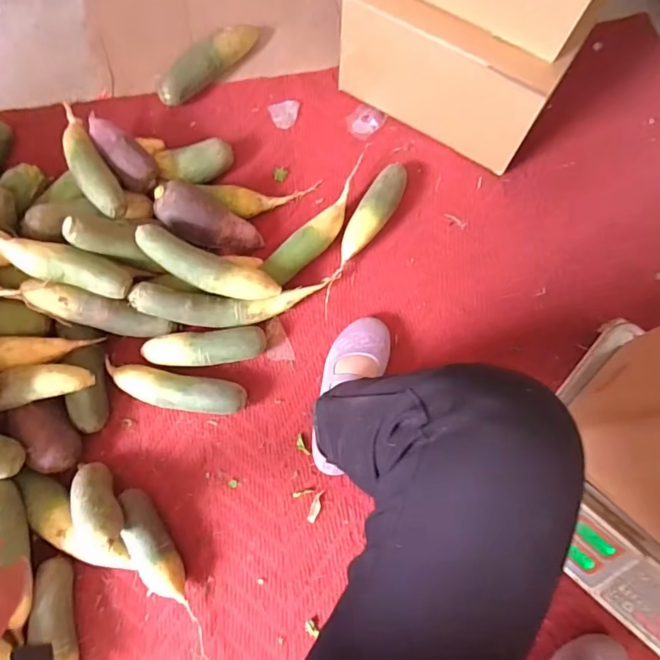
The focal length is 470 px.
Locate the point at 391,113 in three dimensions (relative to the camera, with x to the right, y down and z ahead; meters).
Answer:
(0.114, -0.397, 0.861)

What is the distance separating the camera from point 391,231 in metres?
0.814

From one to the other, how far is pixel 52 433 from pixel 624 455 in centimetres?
72.2

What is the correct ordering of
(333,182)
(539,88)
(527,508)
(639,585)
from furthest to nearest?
(333,182), (539,88), (639,585), (527,508)

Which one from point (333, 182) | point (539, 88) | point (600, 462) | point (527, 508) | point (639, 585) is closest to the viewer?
point (527, 508)

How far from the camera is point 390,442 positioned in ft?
1.021

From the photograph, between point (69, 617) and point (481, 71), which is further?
point (481, 71)

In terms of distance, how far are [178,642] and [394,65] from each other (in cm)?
93.5

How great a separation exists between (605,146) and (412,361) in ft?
1.756

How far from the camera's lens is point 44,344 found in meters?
0.675

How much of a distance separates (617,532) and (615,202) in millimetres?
546

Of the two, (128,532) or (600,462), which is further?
(128,532)

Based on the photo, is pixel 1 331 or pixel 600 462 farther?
pixel 1 331

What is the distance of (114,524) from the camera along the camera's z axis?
2.019 ft

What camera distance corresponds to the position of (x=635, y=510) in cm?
54.8

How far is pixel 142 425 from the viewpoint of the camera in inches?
28.51

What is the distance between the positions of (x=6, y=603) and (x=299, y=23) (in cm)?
102.7

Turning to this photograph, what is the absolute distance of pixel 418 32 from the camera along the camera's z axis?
0.718 m

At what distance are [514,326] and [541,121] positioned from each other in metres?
0.400

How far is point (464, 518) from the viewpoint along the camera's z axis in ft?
0.867

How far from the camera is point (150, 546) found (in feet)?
2.071

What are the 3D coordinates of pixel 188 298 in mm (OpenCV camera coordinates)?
(-213, -47, 707)

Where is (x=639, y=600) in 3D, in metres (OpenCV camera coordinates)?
(0.400, 0.349, 0.606)
